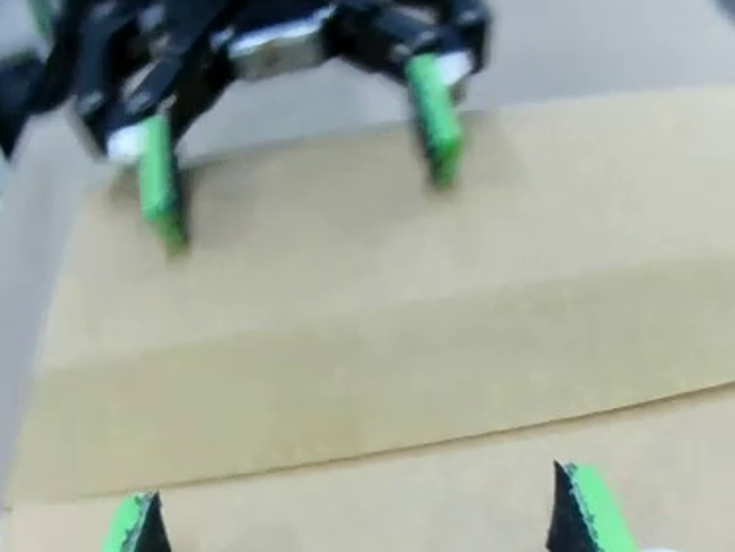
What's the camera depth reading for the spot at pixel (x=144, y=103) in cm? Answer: 25
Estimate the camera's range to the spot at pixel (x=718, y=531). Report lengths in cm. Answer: 15
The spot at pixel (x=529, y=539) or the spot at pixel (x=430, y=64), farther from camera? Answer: spot at pixel (x=430, y=64)
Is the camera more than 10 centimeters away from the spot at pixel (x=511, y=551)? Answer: Yes
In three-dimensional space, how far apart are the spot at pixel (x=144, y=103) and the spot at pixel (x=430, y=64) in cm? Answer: 11
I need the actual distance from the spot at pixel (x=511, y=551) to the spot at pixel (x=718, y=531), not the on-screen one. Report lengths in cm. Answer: 5
